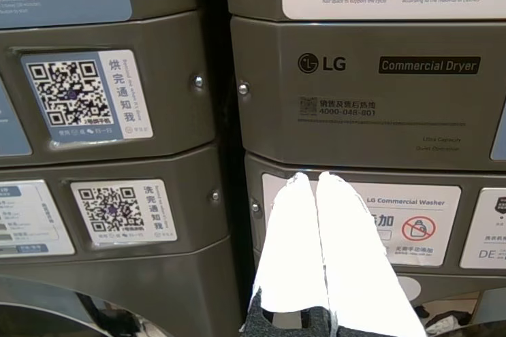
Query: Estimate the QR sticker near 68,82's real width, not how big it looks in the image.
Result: 0.064 m
